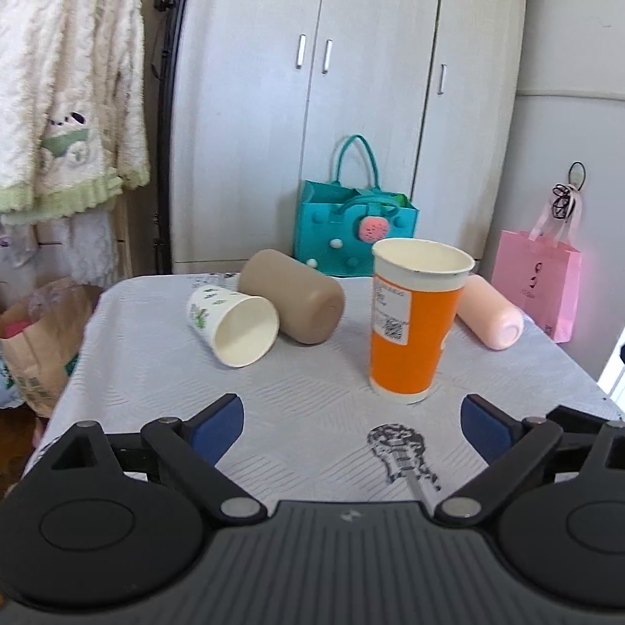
Operator: A hand sweeping in sideways from the right side of the frame would come level with which one first, the white paper cup near (x=234, y=323) or the peach cup near (x=492, y=314)?
Robot: the peach cup
Operator: If a cloth is pulled across the picture starting from the right edge, which gets covered first: the peach cup near (x=492, y=314) or the tan cup near (x=293, y=297)?
Robot: the peach cup
Operator: If the arm swaps the places of the orange paper cup near (x=412, y=328) and the white paper cup near (x=234, y=323), which way does the white paper cup near (x=234, y=323) travel in the image, right or left?
Robot: right
